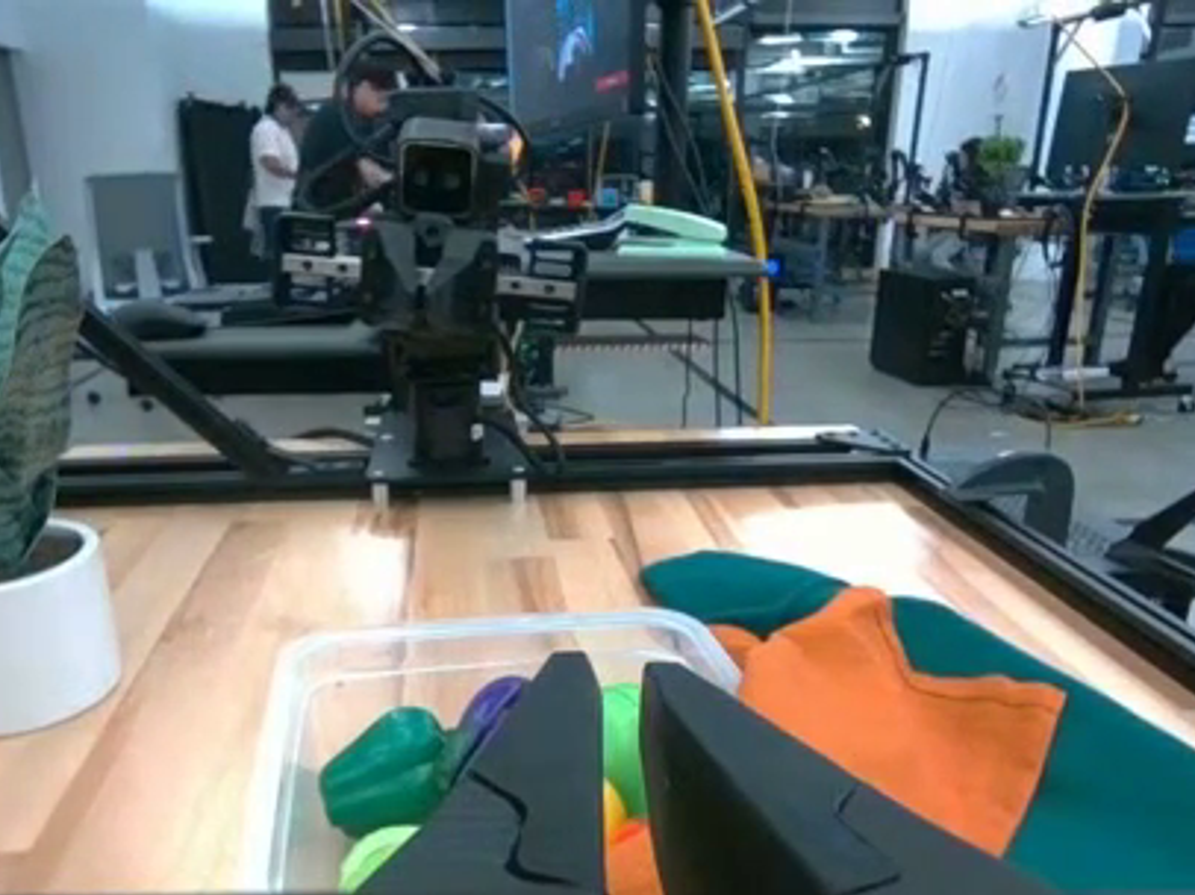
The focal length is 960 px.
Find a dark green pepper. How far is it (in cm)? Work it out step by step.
Position in the image: (381, 781)
Edges: (322, 786), (439, 758)
Apparent span = √((439 - 322)² + (786 - 758)²) = 120 px
Actual span ≈ 4.5 cm
Distance = focal length × actual span / apparent span = 960 × 4.5 / 120 = 36.0 cm
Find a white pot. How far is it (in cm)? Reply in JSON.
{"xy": [13, 652], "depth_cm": 43.3}
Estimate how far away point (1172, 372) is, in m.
4.68
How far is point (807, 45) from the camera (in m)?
4.98
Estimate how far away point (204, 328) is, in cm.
109.3
